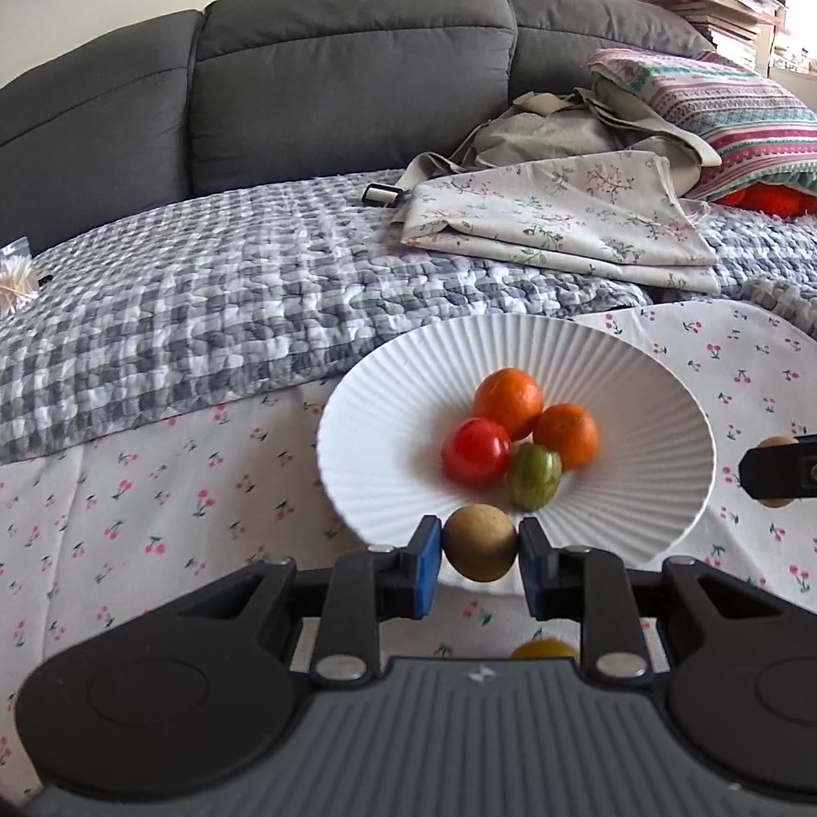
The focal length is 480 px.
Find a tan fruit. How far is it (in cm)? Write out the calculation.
Pixel: (480, 542)
Edges: (480, 503), (480, 583)
Span in the image = 583 - 503 = 80 px
Physical span ≈ 2.4 cm
Depth = focal length * physical span / span in the image = 480 * 2.4 / 80 = 14.4 cm
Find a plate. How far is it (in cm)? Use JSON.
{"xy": [647, 382], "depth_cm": 28.9}
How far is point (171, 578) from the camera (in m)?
0.21
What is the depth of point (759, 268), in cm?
45.9
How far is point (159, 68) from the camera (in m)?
0.53
